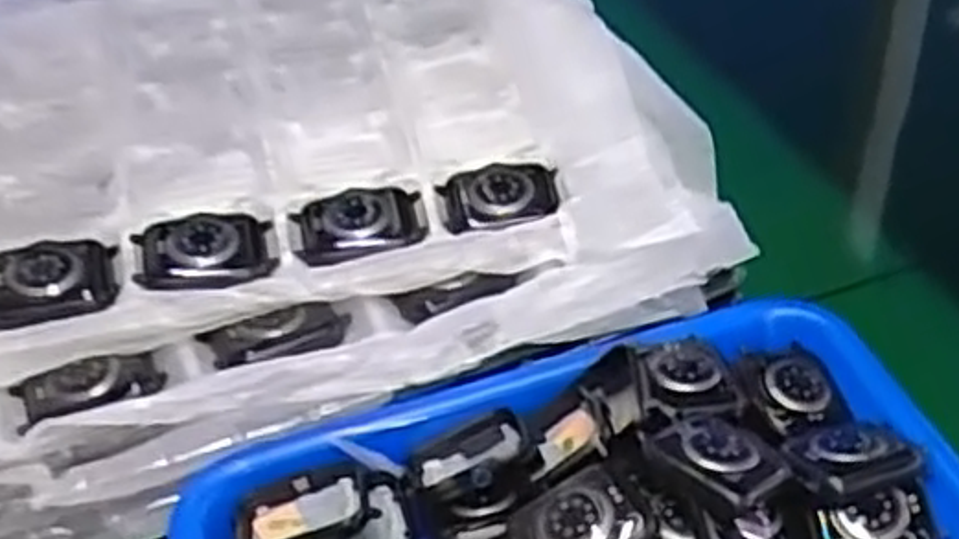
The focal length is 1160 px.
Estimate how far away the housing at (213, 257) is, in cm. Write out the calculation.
Opposite edges: (137, 278), (277, 259)
True size ~ 5.3 cm
Apparent size = sqrt((277 - 137)**2 + (278 - 259)**2) = 141 px
Distance = focal length * true size / apparent size = 1160 * 5.3 / 141 = 43.6 cm
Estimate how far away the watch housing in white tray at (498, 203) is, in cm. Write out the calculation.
Opposite edges: (442, 207), (556, 181)
True size ~ 4.6 cm
Apparent size = sqrt((556 - 442)**2 + (207 - 181)**2) = 117 px
Distance = focal length * true size / apparent size = 1160 * 4.6 / 117 = 45.6 cm
